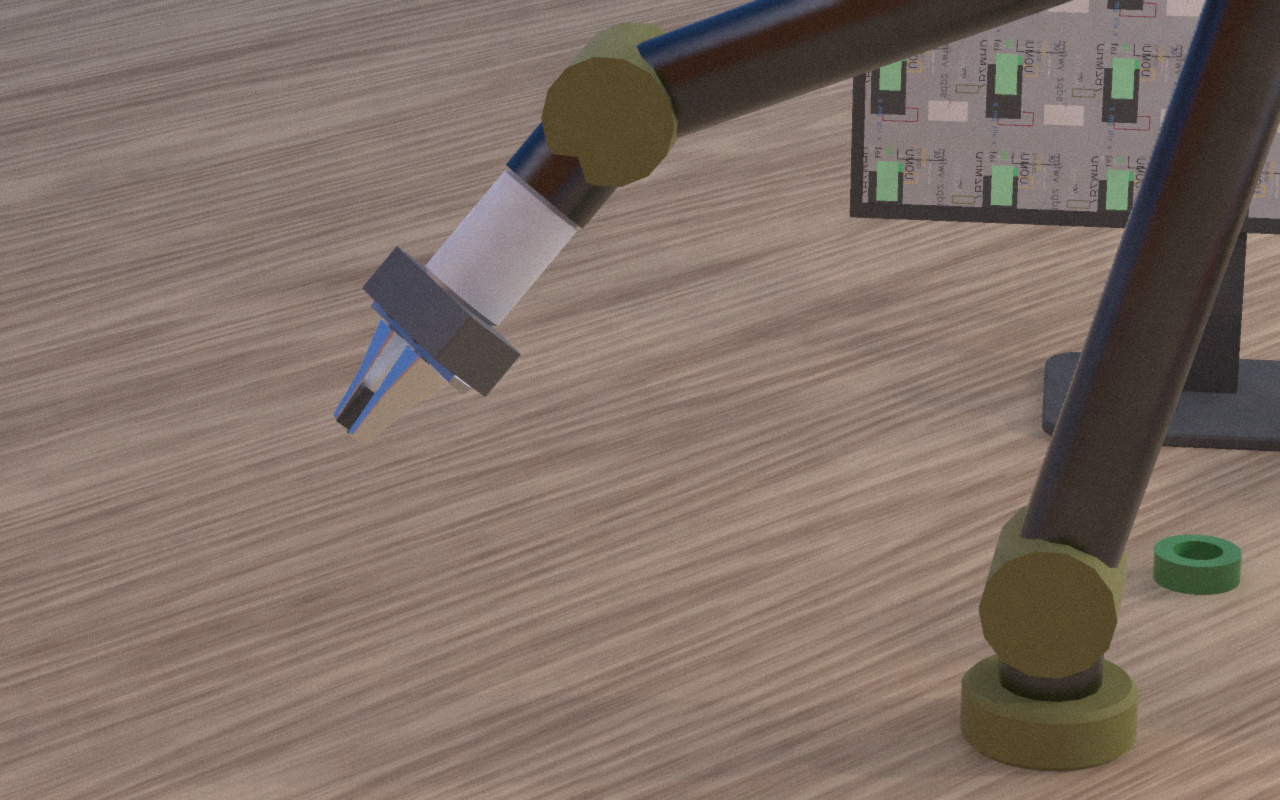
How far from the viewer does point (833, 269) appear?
114.93 inches

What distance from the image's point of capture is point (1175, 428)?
254.8cm

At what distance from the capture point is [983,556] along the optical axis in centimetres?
235.1

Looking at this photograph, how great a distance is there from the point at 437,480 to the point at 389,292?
0.38m

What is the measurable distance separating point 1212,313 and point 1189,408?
0.07 meters

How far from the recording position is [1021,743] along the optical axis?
204.6 centimetres

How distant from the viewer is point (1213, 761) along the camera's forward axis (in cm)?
206.5

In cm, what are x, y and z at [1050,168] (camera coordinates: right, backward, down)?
(28.8, -256.7, -16.2)

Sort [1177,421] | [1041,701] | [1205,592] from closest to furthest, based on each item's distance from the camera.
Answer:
[1041,701]
[1205,592]
[1177,421]

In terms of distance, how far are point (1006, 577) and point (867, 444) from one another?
0.53 m

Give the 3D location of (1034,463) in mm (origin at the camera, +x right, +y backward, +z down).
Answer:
(271, -2510, 44)

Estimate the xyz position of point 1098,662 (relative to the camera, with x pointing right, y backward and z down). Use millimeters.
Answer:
(258, -2063, 148)

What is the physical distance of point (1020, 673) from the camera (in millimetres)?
2058

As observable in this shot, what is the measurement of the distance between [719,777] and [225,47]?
169.8 centimetres

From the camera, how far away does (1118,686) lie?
2.08m

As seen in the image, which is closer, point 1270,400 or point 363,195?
point 1270,400

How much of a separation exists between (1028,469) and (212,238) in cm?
80.7

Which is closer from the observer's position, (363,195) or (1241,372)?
(1241,372)

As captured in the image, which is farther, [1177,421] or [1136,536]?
[1177,421]

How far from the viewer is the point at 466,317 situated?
81.21 inches

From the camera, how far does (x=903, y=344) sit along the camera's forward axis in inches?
108.12

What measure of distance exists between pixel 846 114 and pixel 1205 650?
1.23m

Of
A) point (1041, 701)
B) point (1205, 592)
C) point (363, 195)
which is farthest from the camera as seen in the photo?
point (363, 195)
